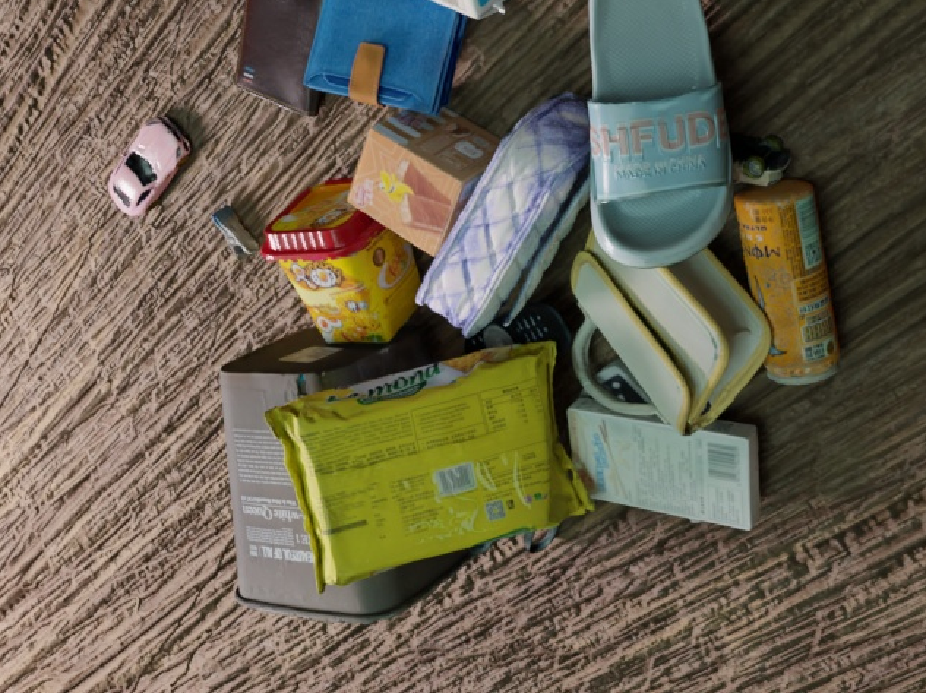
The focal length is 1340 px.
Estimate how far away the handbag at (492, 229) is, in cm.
106.4
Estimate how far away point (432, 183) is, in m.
1.085
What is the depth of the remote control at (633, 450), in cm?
112.9
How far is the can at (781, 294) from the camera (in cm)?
100.0
